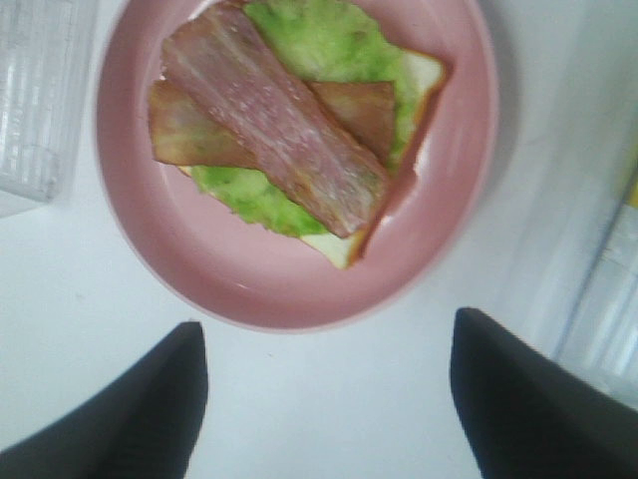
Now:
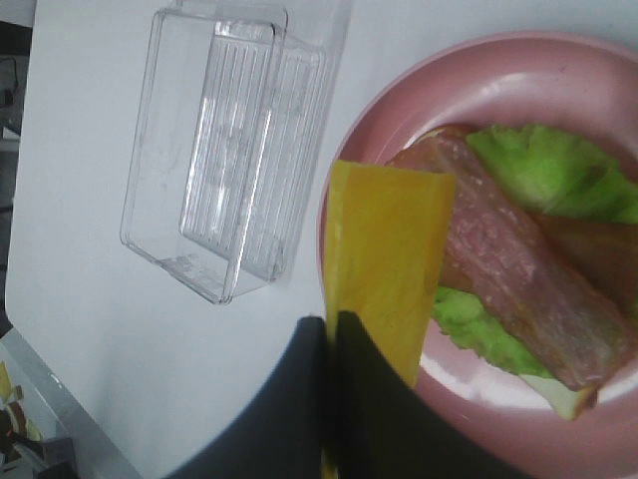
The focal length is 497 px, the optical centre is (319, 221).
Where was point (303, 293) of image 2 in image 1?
[87, 206]
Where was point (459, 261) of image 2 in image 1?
[243, 137]
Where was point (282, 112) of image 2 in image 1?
out of view
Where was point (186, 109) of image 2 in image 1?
out of view
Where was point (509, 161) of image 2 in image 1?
[285, 34]
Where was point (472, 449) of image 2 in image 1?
on the gripper
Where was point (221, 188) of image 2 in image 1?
out of view
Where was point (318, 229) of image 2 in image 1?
[94, 121]
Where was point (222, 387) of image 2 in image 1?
out of view
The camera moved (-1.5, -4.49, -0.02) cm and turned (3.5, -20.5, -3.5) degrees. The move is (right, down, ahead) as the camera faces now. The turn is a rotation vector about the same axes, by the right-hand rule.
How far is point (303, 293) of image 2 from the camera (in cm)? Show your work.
In image 1: (87, 206)
Lens distortion: small
Without the rotation = (87, 206) rotated by (-3.5, 20.5, 3.5) degrees = (280, 229)
Parallax in y = 229 − 293 = -64 px
Pixels from centre = 229 − 221 = 8 px
Depth = (focal length × move down − pixels from centre × move ahead) / parallax = (497 × (-4.49) − 8 × (-0.02)) / (-64) = (-2231.53 − (-0.16)) / (-64) = -2231.37 / (-64) = 34.9 cm
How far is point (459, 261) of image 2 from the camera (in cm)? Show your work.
In image 1: (243, 137)
Lens distortion: small
Without the rotation = (243, 137) rotated by (-3.5, 20.5, 3.5) degrees = (427, 168)
Parallax in y = 168 − 261 = -93 px
Pixels from centre = 168 − 221 = -53 px
Depth = (focal length × move down − pixels from centre × move ahead) / parallax = (497 × (-4.49) − (-53) × (-0.02)) / (-93) = (-2231.53 − 1.06) / (-93) = -2232.59 / (-93) = 24.0 cm
